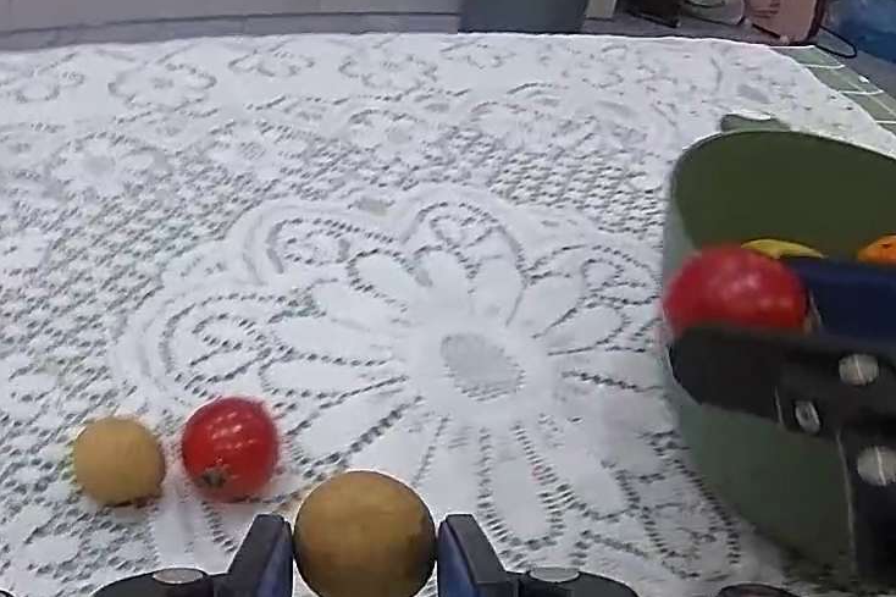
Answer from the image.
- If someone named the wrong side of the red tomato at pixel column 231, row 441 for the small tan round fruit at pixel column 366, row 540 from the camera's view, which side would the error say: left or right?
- Left.
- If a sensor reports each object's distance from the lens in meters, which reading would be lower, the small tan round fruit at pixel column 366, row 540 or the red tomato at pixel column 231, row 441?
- The small tan round fruit.
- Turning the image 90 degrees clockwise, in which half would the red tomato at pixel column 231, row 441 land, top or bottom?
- Top.
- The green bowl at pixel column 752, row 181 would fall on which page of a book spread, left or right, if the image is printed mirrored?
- Left.
